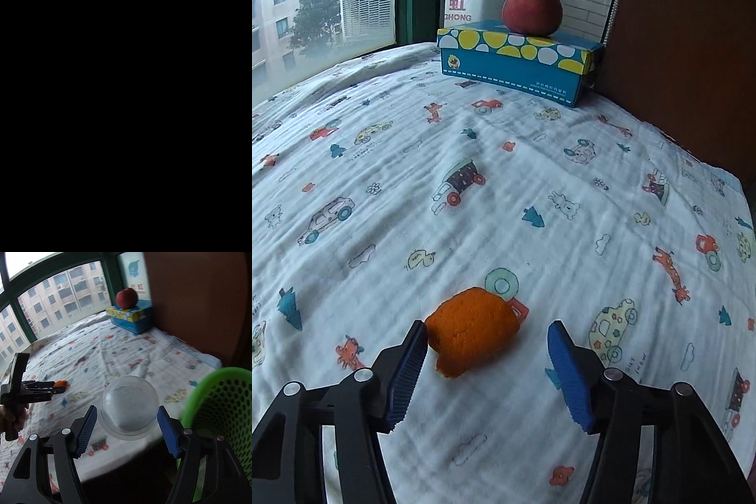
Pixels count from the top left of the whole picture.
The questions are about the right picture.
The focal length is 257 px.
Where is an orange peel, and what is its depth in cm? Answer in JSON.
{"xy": [474, 332], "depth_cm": 11.6}
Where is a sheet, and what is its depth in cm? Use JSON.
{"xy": [403, 165], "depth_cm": 20.1}
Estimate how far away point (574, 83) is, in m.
0.252
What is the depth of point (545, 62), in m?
0.245
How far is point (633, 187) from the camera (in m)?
0.208
